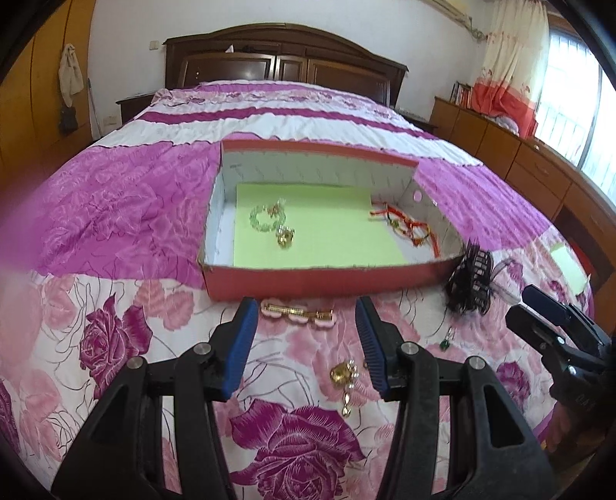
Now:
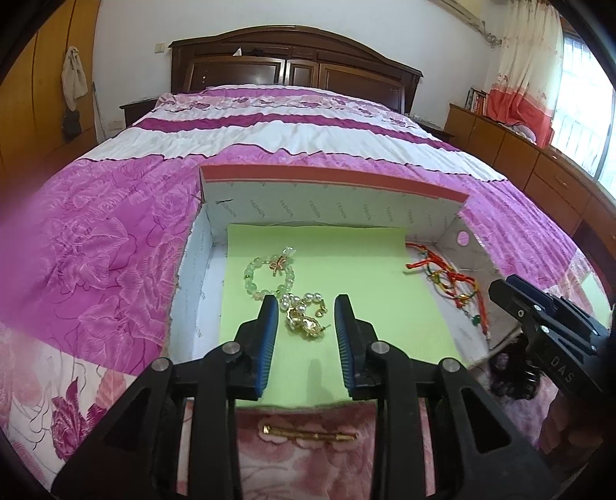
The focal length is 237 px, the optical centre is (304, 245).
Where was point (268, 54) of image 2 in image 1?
[258, 51]
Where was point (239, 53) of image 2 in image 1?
[231, 50]
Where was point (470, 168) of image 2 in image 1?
[446, 154]
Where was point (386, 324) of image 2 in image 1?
[353, 249]
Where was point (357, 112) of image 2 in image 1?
[342, 105]
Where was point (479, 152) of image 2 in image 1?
[463, 142]
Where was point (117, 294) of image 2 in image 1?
[150, 234]
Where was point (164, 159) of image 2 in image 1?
[173, 144]
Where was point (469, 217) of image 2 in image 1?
[433, 188]
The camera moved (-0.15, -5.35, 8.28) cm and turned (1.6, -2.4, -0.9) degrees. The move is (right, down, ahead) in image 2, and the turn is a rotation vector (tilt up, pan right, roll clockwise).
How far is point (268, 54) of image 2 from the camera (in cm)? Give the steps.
Same point in image 1: (258, 51)
Lens distortion: too large to triangulate
Depth by eye ≈ 132.0 cm
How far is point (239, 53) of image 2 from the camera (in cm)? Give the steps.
Same point in image 1: (231, 50)
Lens distortion: too large to triangulate
Depth by eye ≈ 126.3 cm
